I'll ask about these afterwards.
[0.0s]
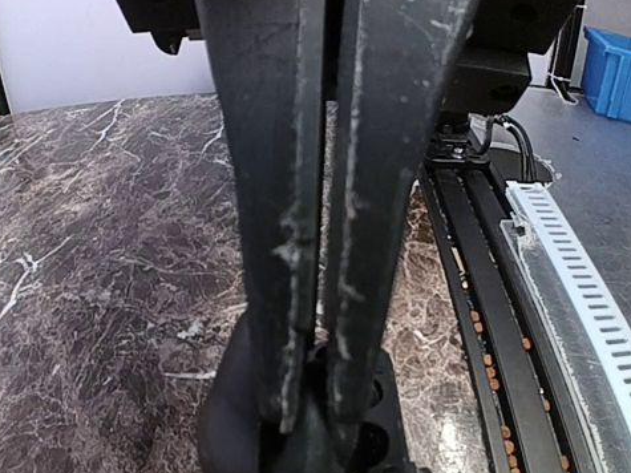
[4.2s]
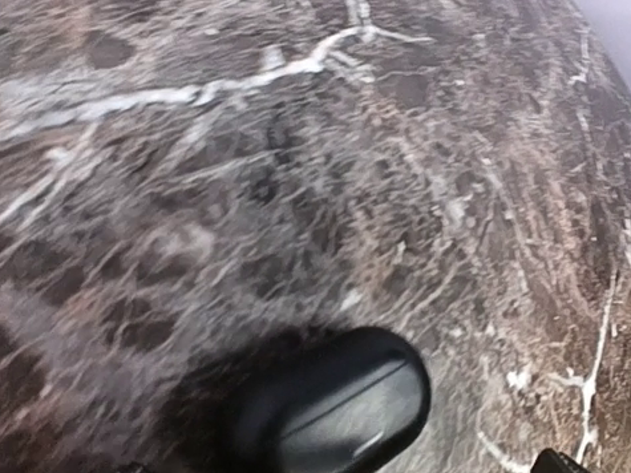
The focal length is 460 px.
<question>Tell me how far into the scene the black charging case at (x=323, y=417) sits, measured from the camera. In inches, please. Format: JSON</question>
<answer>{"answer_in": 4.1}</answer>
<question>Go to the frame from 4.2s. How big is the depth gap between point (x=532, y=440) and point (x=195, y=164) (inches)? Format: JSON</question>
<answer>{"answer_in": 1.7}</answer>
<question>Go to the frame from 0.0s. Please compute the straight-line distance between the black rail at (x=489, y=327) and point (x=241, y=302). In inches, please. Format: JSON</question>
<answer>{"answer_in": 6.5}</answer>
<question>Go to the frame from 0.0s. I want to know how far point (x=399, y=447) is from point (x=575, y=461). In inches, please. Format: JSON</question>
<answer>{"answer_in": 7.3}</answer>
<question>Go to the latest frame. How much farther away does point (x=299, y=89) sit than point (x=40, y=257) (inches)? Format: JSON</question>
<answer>{"answer_in": 2.3}</answer>
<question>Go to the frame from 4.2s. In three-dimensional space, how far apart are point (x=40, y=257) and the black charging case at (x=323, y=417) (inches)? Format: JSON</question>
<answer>{"answer_in": 3.2}</answer>
